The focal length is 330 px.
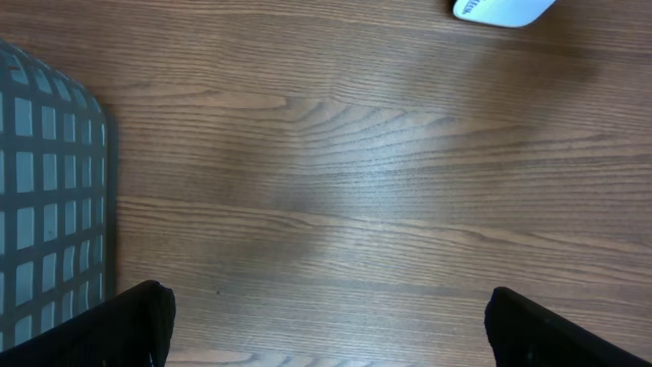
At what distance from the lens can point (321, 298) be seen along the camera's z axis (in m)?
0.366

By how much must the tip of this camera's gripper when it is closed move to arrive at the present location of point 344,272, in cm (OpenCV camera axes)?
(2.0, 6.4, 27.1)

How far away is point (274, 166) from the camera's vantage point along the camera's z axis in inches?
14.12

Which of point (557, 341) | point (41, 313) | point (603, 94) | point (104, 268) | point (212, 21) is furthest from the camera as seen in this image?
point (603, 94)

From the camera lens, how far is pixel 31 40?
342 mm

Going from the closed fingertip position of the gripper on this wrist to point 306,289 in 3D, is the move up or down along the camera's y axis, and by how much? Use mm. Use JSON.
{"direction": "down", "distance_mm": 81}

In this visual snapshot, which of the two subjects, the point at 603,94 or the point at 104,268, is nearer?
the point at 104,268

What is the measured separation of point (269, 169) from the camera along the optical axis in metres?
0.358

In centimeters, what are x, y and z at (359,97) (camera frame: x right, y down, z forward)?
(3.4, -9.5, 36.0)

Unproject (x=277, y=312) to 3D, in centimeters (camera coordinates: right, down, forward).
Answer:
(-5.5, 14.1, 36.4)

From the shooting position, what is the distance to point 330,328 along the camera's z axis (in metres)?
0.368

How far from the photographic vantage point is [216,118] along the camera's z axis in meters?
0.354

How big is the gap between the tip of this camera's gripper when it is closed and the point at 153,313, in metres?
0.047

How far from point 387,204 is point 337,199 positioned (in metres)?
0.056

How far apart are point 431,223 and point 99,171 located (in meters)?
0.336

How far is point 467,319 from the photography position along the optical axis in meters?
0.376

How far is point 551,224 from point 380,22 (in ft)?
0.982

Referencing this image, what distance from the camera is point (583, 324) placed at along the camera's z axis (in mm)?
383

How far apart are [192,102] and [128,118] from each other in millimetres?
69

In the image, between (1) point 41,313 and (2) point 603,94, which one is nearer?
(1) point 41,313

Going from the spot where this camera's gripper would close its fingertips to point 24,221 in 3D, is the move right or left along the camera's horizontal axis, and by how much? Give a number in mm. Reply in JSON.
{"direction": "left", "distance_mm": 191}

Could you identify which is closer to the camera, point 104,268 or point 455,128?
point 104,268

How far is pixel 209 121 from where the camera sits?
35.4 cm

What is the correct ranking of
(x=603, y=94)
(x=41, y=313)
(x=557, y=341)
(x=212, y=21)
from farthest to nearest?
1. (x=603, y=94)
2. (x=212, y=21)
3. (x=41, y=313)
4. (x=557, y=341)

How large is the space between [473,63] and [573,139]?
0.145 meters

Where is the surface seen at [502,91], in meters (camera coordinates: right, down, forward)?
(0.196, -0.105, 0.368)
